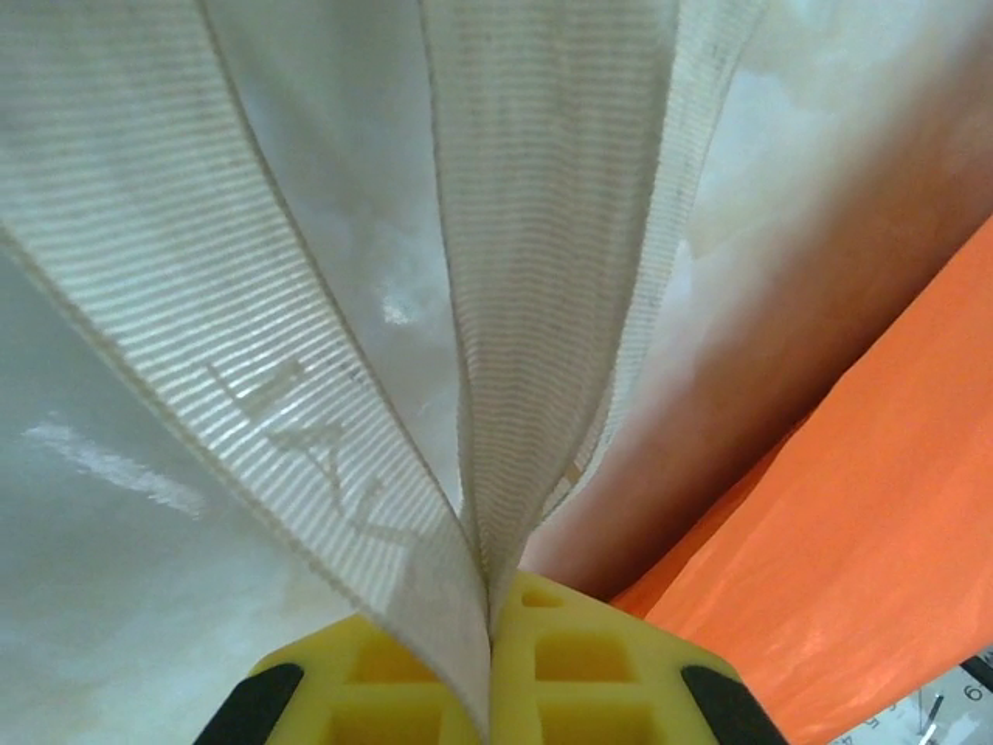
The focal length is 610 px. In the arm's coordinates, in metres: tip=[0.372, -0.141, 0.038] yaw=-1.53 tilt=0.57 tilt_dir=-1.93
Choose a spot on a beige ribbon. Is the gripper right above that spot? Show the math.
Beige ribbon: pixel (512, 311)
Where the gripper would land: (424, 499)
Error right in the image ≈ 0.004 m
Error up in the image ≈ 0.049 m
Image right, in the arm's axes = (cos(yaw), sin(yaw)) = (cos(-1.53), sin(-1.53)) = (0.041, -0.999)
Image up, in the arm's axes = (-sin(yaw), cos(yaw)) = (0.999, 0.041)
Move = error right × image right + error up × image up = 0.004 × (0.041, -0.999) + 0.049 × (0.999, 0.041) = (0.049, -0.002) m
Goal = tip + move = (0.372, -0.141) + (0.049, -0.002) = (0.421, -0.143) m
Distance to move = √(0.049² + (-0.002)²) = 0.049 m
Lined up (within 0.02 m)? 0.049 ≥ 0.02, so no
